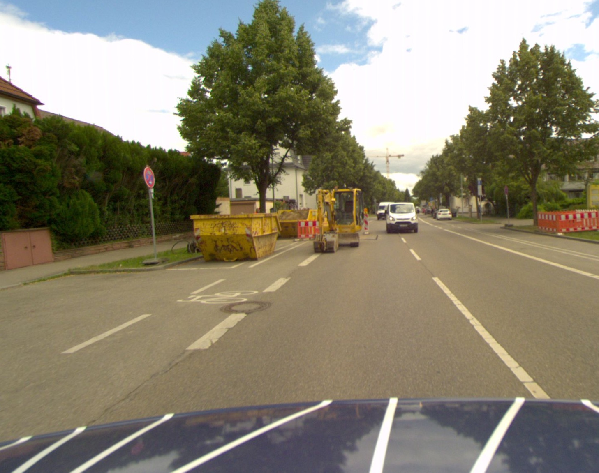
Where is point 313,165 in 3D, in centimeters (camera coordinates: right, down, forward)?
(235, -917, 4884)

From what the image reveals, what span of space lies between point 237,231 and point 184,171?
10108 mm

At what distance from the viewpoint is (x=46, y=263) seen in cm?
1413

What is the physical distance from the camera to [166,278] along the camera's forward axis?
1111 centimetres

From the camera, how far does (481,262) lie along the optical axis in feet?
33.1

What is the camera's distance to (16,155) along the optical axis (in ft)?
40.8

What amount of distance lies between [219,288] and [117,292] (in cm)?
219

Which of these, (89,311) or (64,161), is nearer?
(89,311)

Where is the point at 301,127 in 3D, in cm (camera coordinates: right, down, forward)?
(37, -600, 2084)

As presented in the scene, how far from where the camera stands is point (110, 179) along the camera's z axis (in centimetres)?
1602

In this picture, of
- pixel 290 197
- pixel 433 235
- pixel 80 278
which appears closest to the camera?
pixel 80 278

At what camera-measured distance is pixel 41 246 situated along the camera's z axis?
46.0 ft

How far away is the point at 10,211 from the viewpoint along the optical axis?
1277 centimetres

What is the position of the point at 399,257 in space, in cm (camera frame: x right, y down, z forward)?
(345, 72, 1228)

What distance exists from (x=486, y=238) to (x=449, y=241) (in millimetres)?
2264

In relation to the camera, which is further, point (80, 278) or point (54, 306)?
point (80, 278)

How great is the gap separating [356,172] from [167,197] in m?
30.4

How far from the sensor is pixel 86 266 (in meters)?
14.1

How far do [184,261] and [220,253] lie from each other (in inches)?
67.5

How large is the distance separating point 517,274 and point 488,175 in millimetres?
28526

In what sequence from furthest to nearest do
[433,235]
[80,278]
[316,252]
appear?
[433,235] → [316,252] → [80,278]

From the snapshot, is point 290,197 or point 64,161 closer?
point 64,161

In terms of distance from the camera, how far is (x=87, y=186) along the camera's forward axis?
15.4m
